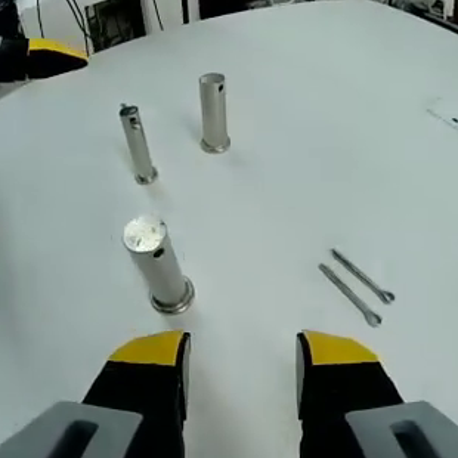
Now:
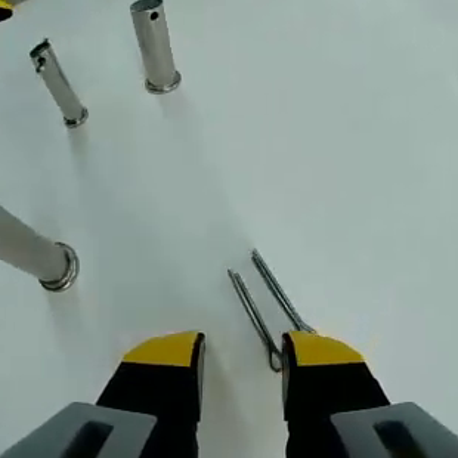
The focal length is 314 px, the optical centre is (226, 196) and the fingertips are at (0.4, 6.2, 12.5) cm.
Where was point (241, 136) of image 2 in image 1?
[291, 178]
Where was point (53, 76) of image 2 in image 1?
[139, 135]
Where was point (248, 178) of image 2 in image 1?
[308, 204]
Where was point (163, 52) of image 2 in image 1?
[220, 119]
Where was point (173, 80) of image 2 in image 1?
[225, 142]
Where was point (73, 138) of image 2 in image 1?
[149, 192]
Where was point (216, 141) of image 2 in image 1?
[274, 183]
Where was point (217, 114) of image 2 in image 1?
[268, 164]
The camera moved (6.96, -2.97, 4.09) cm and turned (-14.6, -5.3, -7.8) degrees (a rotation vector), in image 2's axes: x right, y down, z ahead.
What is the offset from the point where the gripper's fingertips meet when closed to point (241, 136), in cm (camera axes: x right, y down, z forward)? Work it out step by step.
Match in image 1: (291, 178)
Lens distortion: small
Corrected for the turn = (291, 178) rotated by (14.6, 5.3, 7.8) degrees = (333, 105)
Parallax in x = 333 - 241 = 92 px
Pixels from centre = 333 - 226 = 107 px
Depth = (focal length × move right - pixels from centre × move ahead) / parallax = (314 × 6.96 - 107 × 4.09) / 92 = (2185.44 - 437.63) / 92 = 1747.81 / 92 = 19.0 cm
Right of the camera = (x - centre x) × depth / focal length = (241 - 226) × 19.0 / 314 = 0.9 cm
Down from the camera = (y - centre y) × depth / focal length = (136 - 196) × 19.0 / 314 = -3.6 cm
From the fingertips = (right, down, depth) - fingertips = (0.9, -3.6, 19.0) - (0.4, 6.2, 12.5) = (0.5, -9.8, 6.5) cm
Would the fingertips close on that exact spot? no
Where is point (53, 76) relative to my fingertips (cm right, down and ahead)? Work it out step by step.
Match in image 1: (139, 135)
Lens distortion: too large to triangulate
Depth by eye ≈ 15.3 cm
Right of the camera ≈ -10.0 cm
Down from the camera ≈ -7.0 cm
From the fingertips = (right, down, depth) - fingertips = (-10.0, -7.0, 15.3) - (0.4, 6.2, 12.5) = (-10.4, -13.2, 2.8) cm
Would the fingertips close on that exact spot? no
